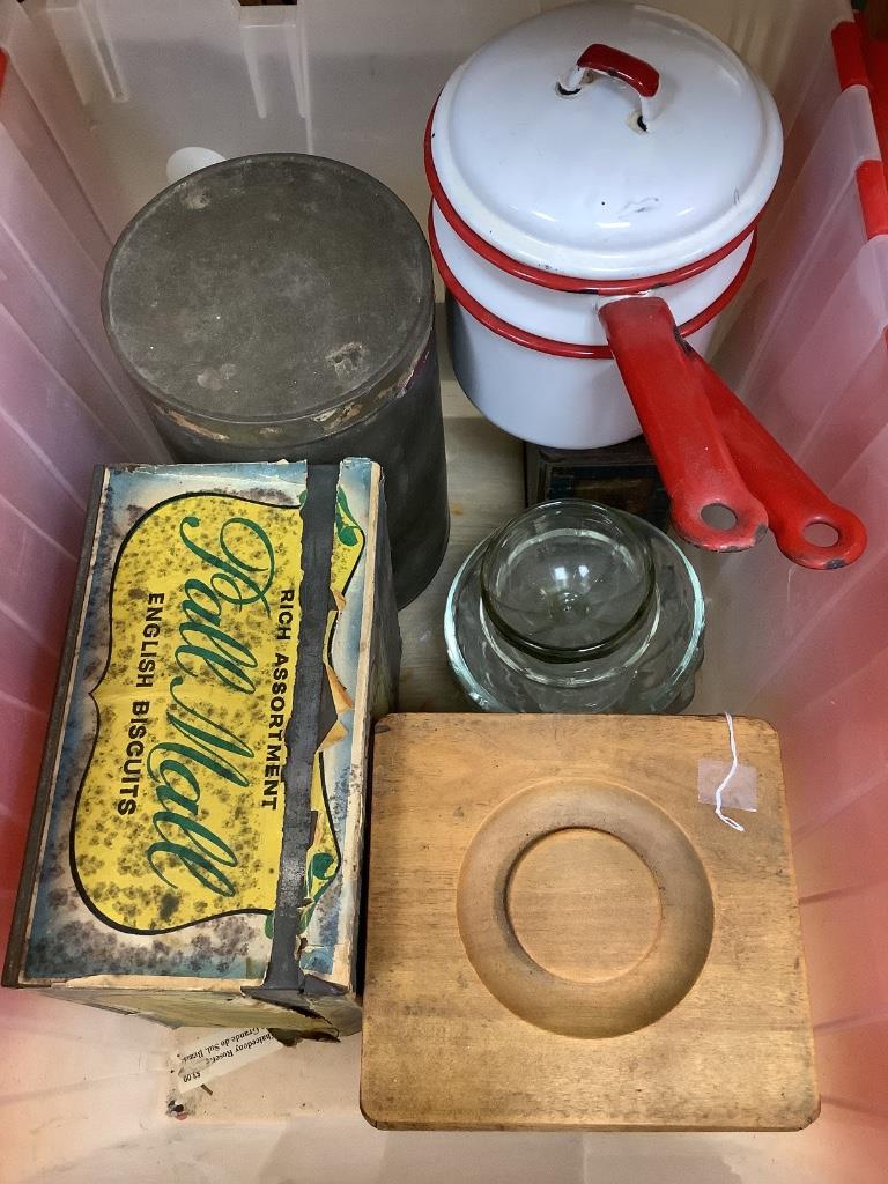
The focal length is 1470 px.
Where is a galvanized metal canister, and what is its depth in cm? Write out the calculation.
Position in the image: (290, 331)
Edges: (169, 189), (446, 537)
Apparent size = √((446 - 169)² + (537 - 189)²) = 445 px
True size ≈ 20.6 cm
Distance = focal length · true size / apparent size = 1470 · 20.6 / 445 = 68.0 cm
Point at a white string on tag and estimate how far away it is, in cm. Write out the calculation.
Position in the image: (729, 779)
Edges: (726, 826), (731, 716)
Apparent size = √((731 - 726)² + (826 - 716)²) = 110 px
True size ≈ 5.0 cm
Distance = focal length · true size / apparent size = 1470 · 5.0 / 110 = 66.8 cm
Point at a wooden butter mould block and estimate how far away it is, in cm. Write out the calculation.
Position in the image: (582, 929)
Edges: (376, 822), (812, 1056)
Apparent size = √((812 - 376)² + (1056 - 822)²) = 495 px
True size ≈ 22.1 cm
Distance = focal length · true size / apparent size = 1470 · 22.1 / 495 = 65.6 cm
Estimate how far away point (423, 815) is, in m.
0.662
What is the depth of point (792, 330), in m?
0.761
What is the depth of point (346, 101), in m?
0.798
